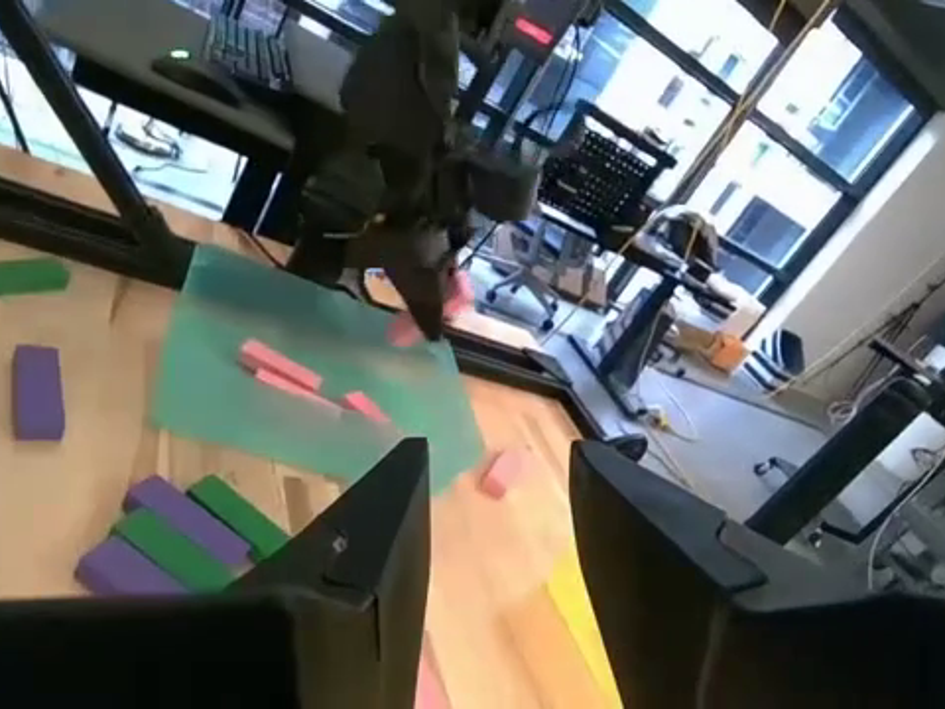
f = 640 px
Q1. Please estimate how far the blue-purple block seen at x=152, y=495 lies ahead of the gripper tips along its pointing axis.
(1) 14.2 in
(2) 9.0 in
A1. 2

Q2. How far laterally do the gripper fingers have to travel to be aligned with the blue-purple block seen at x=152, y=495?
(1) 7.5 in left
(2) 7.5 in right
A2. 1

